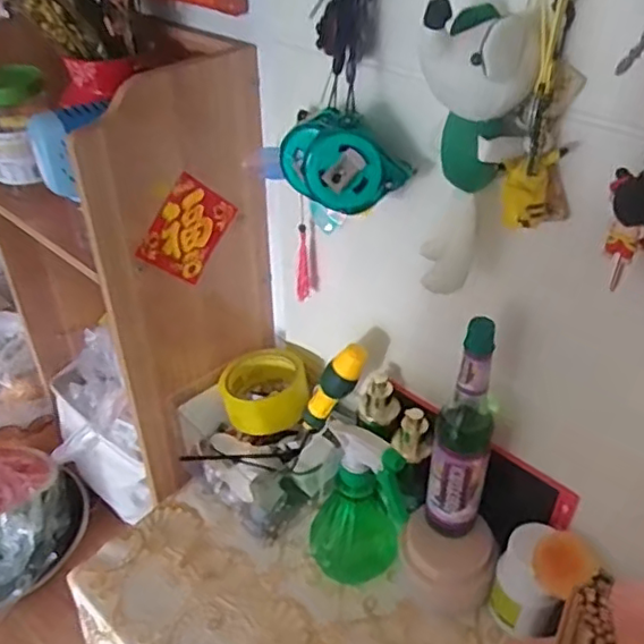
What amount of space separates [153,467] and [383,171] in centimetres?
46.2

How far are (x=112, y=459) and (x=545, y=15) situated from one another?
73.4 cm

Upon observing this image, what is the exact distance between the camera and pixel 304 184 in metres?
0.554

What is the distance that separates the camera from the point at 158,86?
1.947 ft

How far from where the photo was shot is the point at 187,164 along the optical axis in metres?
0.653

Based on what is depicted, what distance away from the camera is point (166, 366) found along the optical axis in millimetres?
758

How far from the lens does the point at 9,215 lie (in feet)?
2.733

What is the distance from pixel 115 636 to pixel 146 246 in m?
0.381

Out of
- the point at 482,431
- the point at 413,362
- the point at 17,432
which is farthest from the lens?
the point at 17,432

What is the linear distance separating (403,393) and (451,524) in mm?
130

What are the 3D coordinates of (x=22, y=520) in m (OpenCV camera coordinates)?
(-0.365, 0.242, 0.829)

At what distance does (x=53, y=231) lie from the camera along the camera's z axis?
723mm

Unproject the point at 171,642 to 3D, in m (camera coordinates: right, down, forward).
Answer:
(-0.144, 0.306, 0.658)

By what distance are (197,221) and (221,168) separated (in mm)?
60

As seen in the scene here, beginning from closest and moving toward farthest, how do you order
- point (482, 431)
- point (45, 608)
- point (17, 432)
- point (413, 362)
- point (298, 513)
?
point (482, 431) → point (413, 362) → point (298, 513) → point (45, 608) → point (17, 432)

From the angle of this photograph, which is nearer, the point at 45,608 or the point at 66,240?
the point at 66,240

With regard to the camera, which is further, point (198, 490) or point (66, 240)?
point (198, 490)

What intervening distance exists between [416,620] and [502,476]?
0.167 m

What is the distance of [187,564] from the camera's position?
73.0 centimetres

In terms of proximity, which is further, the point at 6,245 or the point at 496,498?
the point at 6,245

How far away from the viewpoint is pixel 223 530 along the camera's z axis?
759mm

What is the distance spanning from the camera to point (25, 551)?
84.4cm

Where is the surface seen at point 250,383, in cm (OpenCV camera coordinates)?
(-8.7, 7.4, 82.0)
